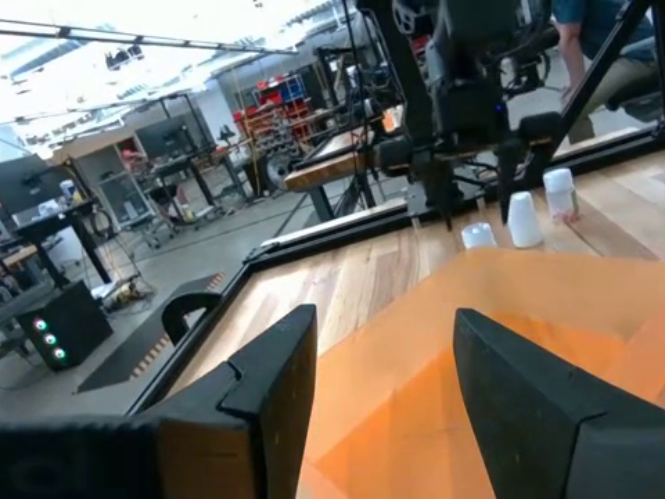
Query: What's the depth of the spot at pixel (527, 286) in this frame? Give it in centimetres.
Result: About 39.2 centimetres.
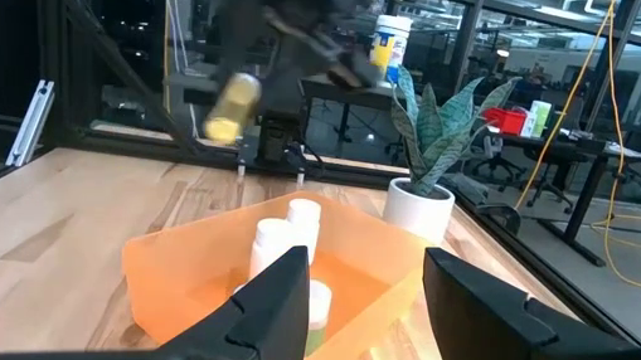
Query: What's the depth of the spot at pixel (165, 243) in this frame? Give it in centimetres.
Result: About 35.8 centimetres.
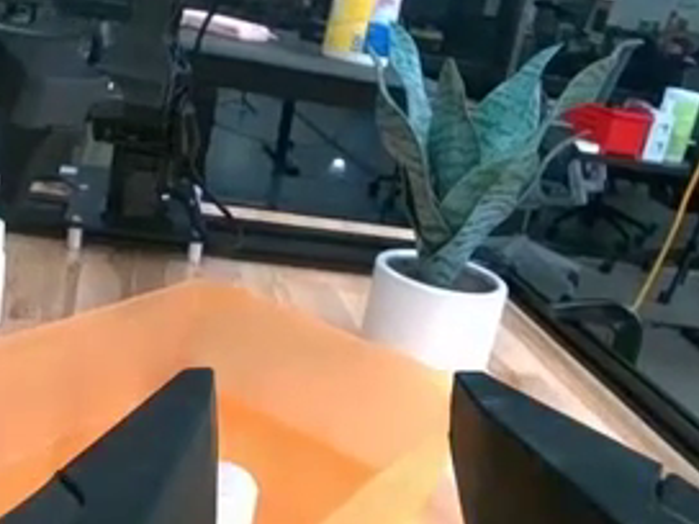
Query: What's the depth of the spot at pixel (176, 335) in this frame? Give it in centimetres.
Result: About 49.4 centimetres.
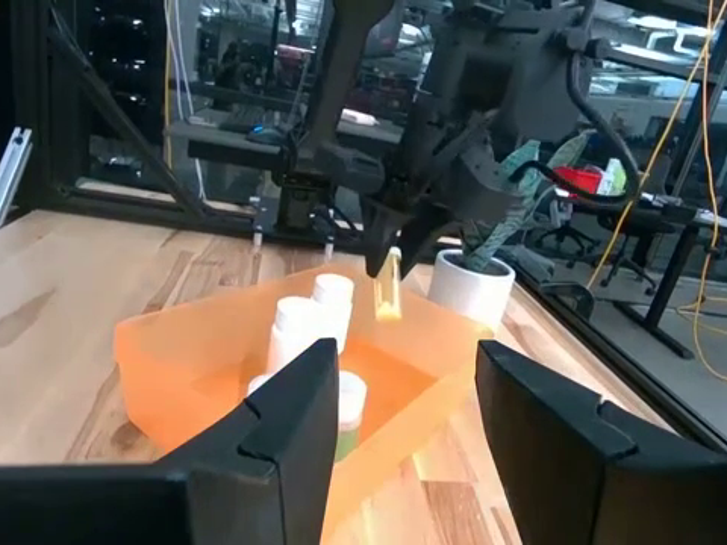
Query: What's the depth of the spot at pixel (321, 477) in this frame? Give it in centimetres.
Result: About 8.4 centimetres.
